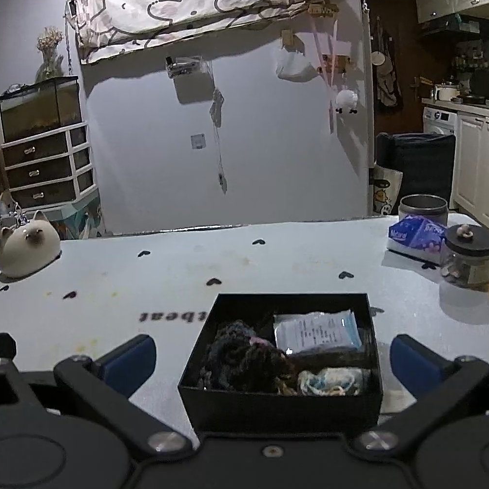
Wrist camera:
- Starting at the plastic packet at (315, 332) in the picture, which direction, right or left, leads horizontally to the blue tissue pack?
- right
- If someone who confuses left with right were asked to point at the object on the right here, which would they point at, the plastic packet at (315, 332) or the blue tissue pack?
- the plastic packet
- Suppose the lens is sharp at the distance of the plastic packet at (315, 332). Is the blue tissue pack blurry from being behind the focus or in front of the focus?
- behind the focus
- Trimming the image from the bottom edge upward, which of the plastic packet at (315, 332) or the blue tissue pack stays visible longer?
- the blue tissue pack
